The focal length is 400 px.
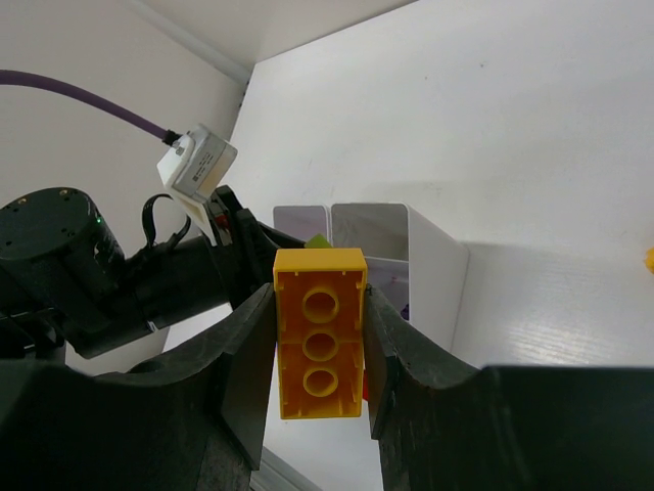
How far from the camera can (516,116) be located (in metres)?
0.448

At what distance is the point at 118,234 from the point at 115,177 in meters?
0.115

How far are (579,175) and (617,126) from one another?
5.5cm

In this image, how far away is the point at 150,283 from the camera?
274 millimetres

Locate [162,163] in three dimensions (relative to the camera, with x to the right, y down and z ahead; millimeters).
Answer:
(-113, -52, 262)

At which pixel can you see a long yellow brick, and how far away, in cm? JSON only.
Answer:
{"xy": [318, 307], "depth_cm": 14.0}

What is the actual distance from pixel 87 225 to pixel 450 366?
222mm

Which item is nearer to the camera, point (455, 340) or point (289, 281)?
point (289, 281)

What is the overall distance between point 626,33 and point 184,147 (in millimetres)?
435

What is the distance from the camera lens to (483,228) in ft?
1.427

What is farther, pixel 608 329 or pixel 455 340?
pixel 455 340

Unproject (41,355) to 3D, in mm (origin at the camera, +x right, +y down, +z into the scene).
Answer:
(-189, 72, 254)

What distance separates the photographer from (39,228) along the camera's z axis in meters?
0.220

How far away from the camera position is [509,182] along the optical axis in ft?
1.413

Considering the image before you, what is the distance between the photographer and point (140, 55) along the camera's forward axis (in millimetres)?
817

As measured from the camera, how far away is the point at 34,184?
71.0 centimetres

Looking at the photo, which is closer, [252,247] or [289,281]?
[289,281]

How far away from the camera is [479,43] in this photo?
20.11 inches
